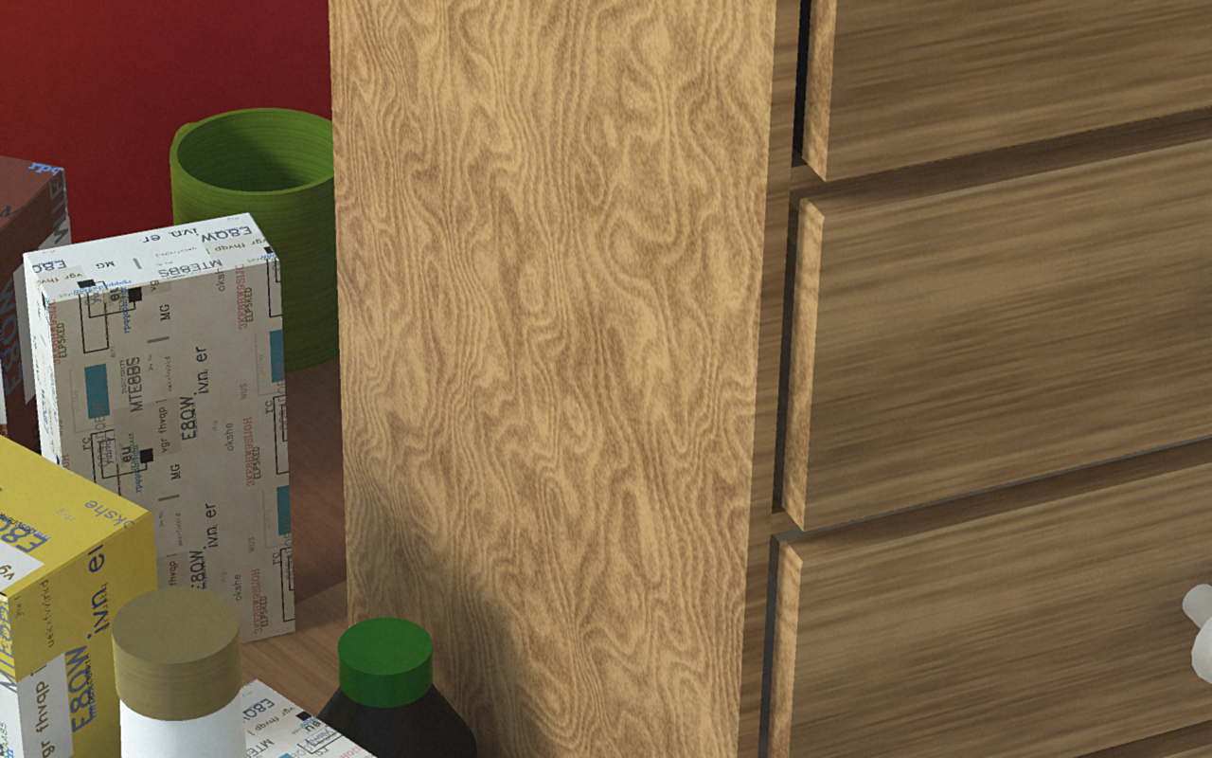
### Find how much deeper the box @ (176, 399) is than the spot at pixel (577, 649) in this image.
A. 42 centimeters B. 13 centimeters C. 23 centimeters
C.

### How far is the spot at pixel (349, 734) from where the picture was taken?
A. 28 centimeters B. 53 centimeters C. 14 centimeters D. 101 centimeters
D.

### Need to know if the spot at pixel (304, 94) is further from the camera than the spot at pixel (708, 631).
A. Yes B. No
A.

### From where the camera is, is the spot at pixel (1126, 477) the more distant one compared to the spot at pixel (187, 202)?
A. No B. Yes
A.

